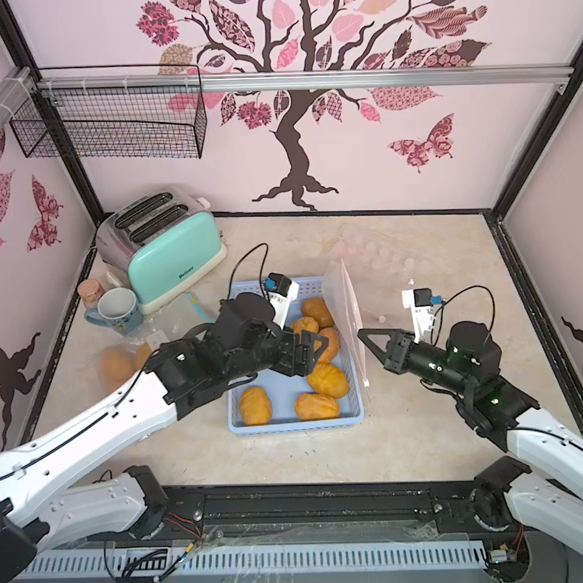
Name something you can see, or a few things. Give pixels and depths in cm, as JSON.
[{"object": "mint green silver toaster", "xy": [159, 242], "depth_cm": 92.6}, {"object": "white blue ceramic mug", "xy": [117, 309], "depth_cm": 97.3}, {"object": "small pink cup", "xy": [90, 290], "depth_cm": 93.2}]
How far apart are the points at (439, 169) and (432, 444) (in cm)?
72.0
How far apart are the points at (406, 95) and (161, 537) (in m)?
1.04
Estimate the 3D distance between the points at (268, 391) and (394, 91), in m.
0.75
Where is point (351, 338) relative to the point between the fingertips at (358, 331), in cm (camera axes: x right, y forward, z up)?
-1.3, -0.1, -1.2
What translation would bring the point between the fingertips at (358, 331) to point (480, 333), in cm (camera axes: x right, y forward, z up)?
15.3, -14.5, 2.4
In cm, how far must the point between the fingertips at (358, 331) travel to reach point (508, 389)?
24.9
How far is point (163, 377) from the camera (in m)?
0.50
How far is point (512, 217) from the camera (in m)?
1.24
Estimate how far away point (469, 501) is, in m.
0.76
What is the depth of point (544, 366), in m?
0.94
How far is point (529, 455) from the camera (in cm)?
55.7
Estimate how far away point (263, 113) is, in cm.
104.0
